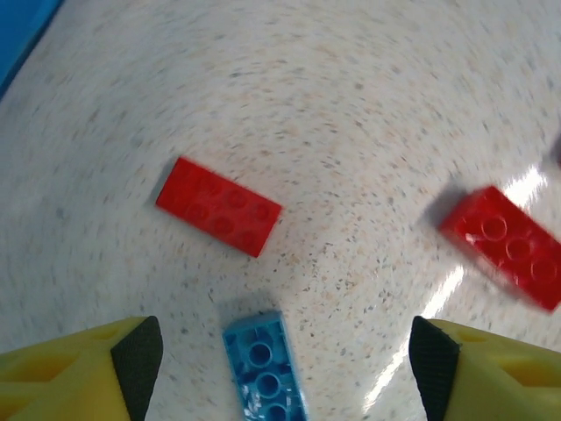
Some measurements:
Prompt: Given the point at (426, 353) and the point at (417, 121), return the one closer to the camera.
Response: The point at (426, 353) is nearer.

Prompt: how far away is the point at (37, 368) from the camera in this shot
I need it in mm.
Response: The camera is 68 millimetres from the point at (37, 368).

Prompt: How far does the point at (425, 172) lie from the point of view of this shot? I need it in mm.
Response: Roughly 198 millimetres.

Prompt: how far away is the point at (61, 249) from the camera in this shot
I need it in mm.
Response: 206 millimetres.

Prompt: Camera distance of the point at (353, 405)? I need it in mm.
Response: It's roughly 192 millimetres from the lens.

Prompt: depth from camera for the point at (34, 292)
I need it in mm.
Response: That's 205 millimetres.

